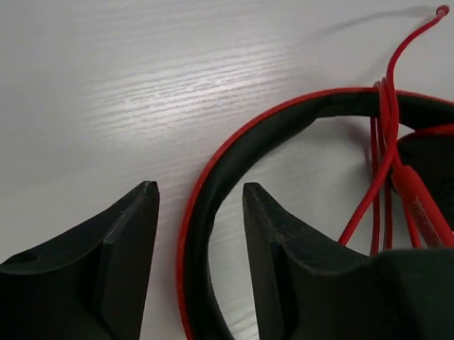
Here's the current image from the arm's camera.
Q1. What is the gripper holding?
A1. It doesn't appear to be gripping anything; its open fingers are on either side of part of the curved band.

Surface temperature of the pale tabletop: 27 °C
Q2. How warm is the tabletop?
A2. The tabletop's surface is at 27 °C.

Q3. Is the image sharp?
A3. No, it looks somewhat soft and slightly blurry.

Q4. aligned with the black-lined headband at pixel x=220, y=175 within 3.3 centimeters? Yes or no?
A4. yes

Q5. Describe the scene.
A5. A curved red band with a black inner lining lies on a pale, lightly streaked surface, with red cords and a red and black part at the right. Two black gripper fingers reach in from the bottom of the view, on either side of part of the band.

